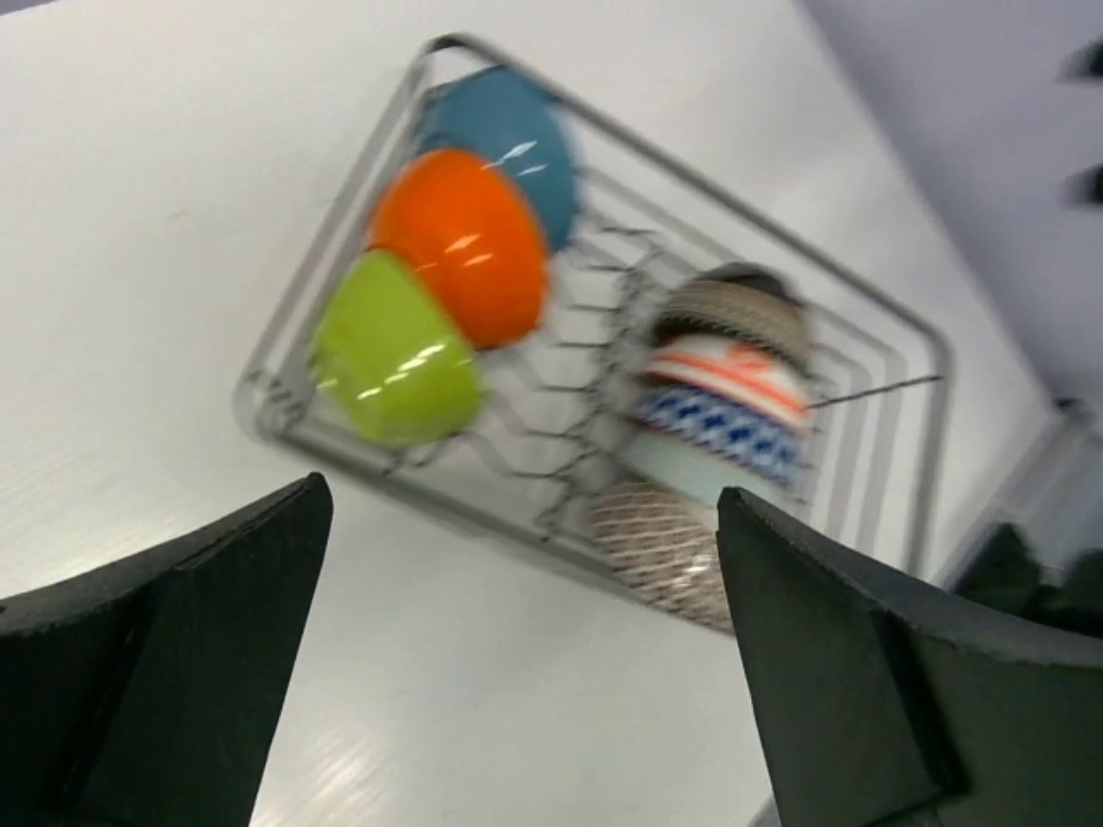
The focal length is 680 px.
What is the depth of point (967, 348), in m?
0.661
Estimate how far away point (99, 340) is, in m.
0.377
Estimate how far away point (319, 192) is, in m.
0.442
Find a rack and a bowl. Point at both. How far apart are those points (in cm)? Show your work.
Rack: pixel (523, 474), depth ≈ 45.6 cm
Bowl: pixel (454, 216), depth ≈ 33.5 cm
Gap in the image plane ≈ 14.2 cm
Depth gap = 45.6 - 33.5 = 12.1 cm
Total distance = √(gap in the image plane² + depth gap²) = √(14.2² + 12.1²) = 18.7 cm
